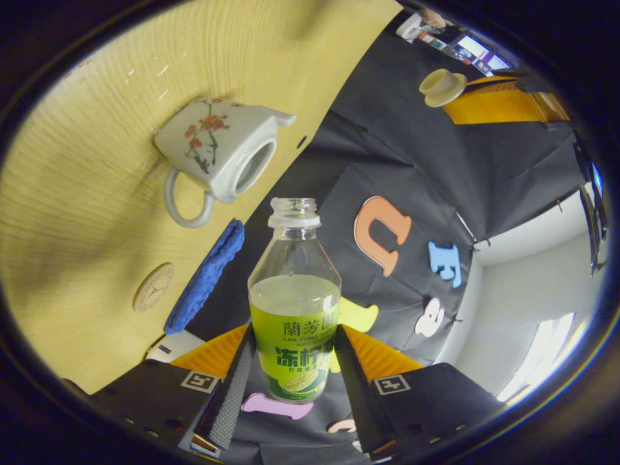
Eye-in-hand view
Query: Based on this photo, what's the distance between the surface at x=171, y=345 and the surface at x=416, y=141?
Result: 122.1 cm.
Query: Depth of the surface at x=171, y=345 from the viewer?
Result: 35.1 cm.
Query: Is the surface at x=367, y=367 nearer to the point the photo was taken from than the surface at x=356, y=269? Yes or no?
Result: Yes.
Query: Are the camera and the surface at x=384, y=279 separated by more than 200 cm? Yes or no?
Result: No.
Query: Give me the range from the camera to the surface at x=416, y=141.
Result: 76.1 cm.
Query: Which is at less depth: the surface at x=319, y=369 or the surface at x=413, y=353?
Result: The surface at x=319, y=369.
